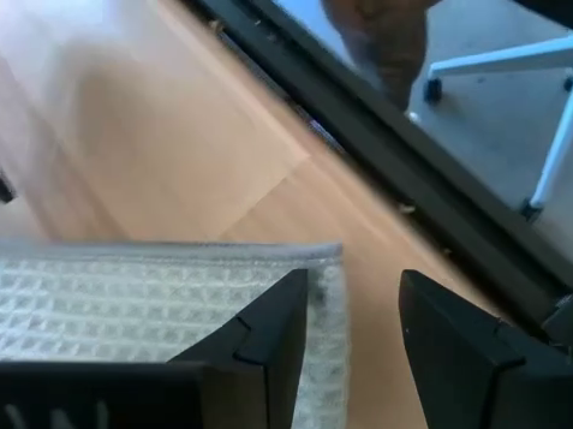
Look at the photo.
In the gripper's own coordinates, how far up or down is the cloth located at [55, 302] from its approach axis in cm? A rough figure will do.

Down by 2 centimetres.

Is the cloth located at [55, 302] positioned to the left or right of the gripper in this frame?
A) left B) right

A)

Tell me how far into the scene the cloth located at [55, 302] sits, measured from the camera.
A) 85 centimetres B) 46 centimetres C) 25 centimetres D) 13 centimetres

D)

